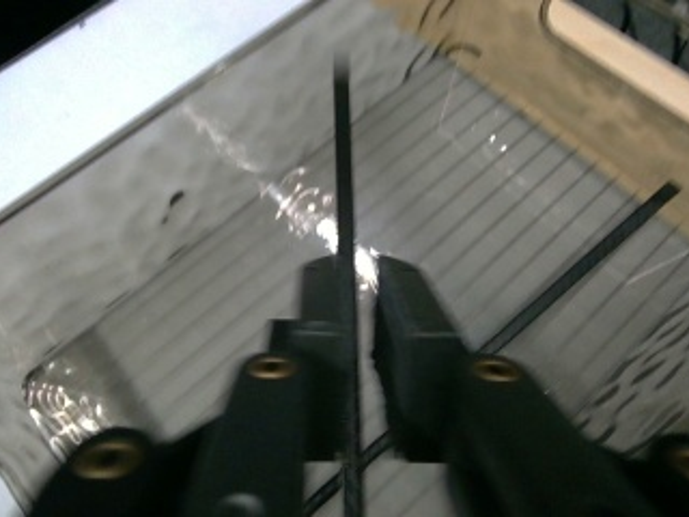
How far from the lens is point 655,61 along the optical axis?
0.596ft

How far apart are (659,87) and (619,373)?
109 millimetres

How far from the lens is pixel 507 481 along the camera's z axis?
0.05m

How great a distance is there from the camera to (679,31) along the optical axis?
0.17 meters

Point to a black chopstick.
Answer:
(343, 182)

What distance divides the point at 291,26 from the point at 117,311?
0.420 feet

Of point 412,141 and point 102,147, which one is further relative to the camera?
point 412,141

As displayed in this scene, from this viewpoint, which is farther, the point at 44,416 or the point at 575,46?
the point at 575,46

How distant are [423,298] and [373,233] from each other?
0.383ft

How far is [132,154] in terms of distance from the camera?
5.43 inches

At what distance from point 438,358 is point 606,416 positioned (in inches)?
5.28

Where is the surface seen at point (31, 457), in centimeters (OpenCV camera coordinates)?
(-10.7, 6.8, 15.1)

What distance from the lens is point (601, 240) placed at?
0.652ft

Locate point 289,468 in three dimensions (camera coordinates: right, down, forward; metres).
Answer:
(-0.006, 0.023, 0.050)

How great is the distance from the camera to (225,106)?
6.07 inches

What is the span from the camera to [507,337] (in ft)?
0.60

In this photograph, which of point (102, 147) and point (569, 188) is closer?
point (102, 147)

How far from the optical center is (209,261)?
0.636 ft
